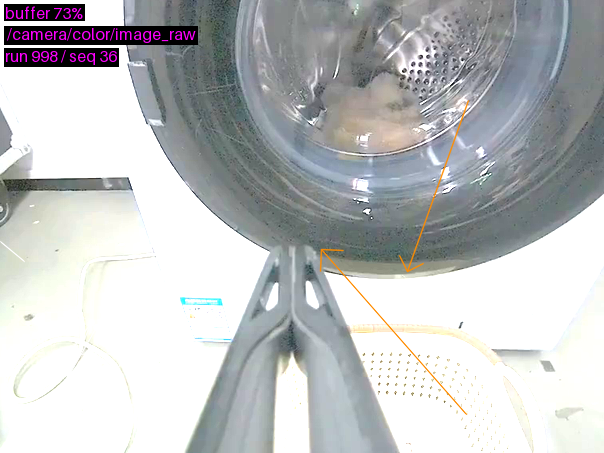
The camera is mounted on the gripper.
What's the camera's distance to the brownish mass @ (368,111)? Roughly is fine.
45 centimeters, roughly.
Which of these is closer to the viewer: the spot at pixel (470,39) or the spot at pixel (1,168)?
The nearer one is the spot at pixel (470,39).
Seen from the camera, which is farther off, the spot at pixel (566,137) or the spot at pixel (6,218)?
The farther one is the spot at pixel (6,218).
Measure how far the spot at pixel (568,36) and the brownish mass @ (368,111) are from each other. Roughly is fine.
About 20 centimeters, straight-line.
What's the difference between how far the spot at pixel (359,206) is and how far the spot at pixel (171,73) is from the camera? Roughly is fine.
Around 9 centimeters deeper.
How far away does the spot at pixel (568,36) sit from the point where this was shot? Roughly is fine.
It's about 34 centimeters away.
